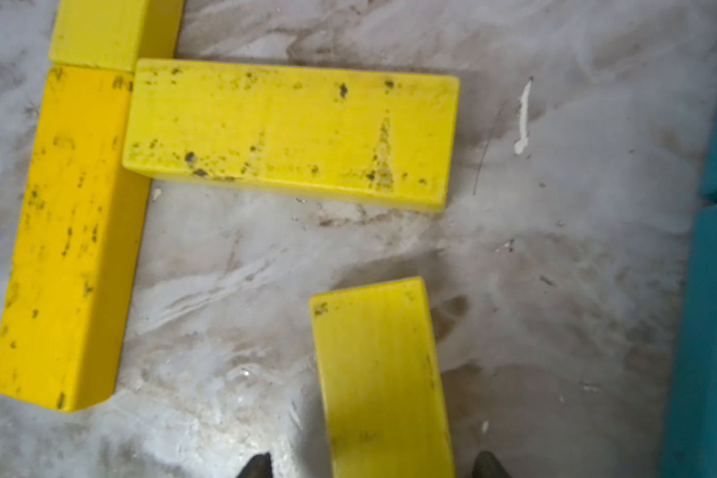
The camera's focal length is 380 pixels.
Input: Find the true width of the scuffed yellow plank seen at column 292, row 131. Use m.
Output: I'd say 0.031 m.
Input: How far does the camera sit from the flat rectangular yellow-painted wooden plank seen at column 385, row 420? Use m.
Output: It's 0.087 m away.
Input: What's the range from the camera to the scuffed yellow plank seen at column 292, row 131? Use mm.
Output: Maybe 98 mm.
